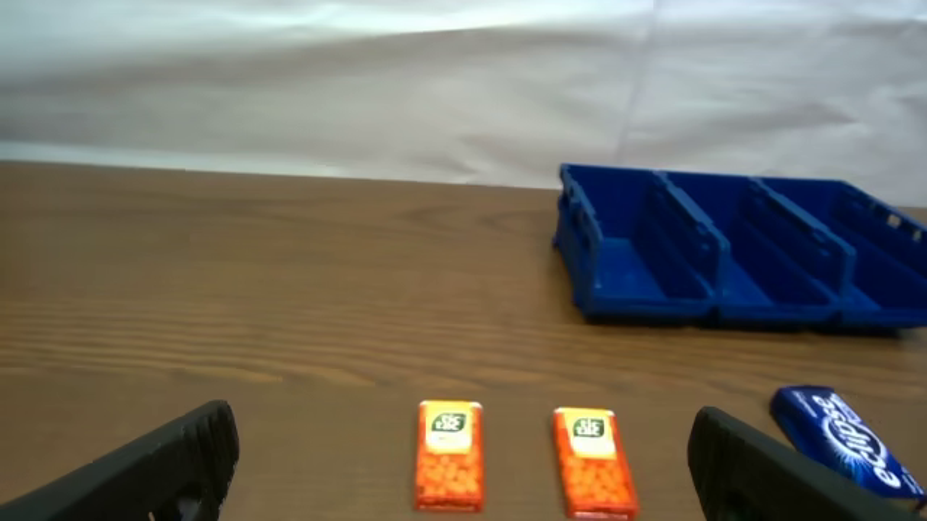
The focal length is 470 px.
1. Suppose the picture is shown in a mirror. Does the blue pack then appear on the left?
yes
2. Suppose a hand presses on the camera-view left side of the blue pack and shoves it sideways; will the blue pack go toward the gripper or away from the gripper?
away from the gripper
